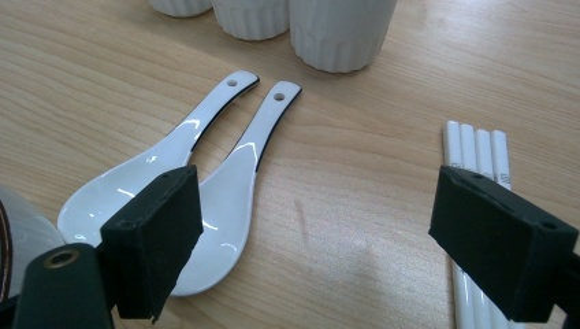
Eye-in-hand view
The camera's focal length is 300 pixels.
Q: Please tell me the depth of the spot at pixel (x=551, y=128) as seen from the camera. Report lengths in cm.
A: around 17.3 centimeters
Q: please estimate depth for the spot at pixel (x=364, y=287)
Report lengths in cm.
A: around 13.6 centimeters
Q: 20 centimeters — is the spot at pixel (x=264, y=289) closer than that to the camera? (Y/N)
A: Y
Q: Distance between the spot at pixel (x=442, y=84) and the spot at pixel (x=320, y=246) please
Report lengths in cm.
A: around 13.2 centimeters
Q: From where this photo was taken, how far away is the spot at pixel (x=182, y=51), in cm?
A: around 21.1 centimeters
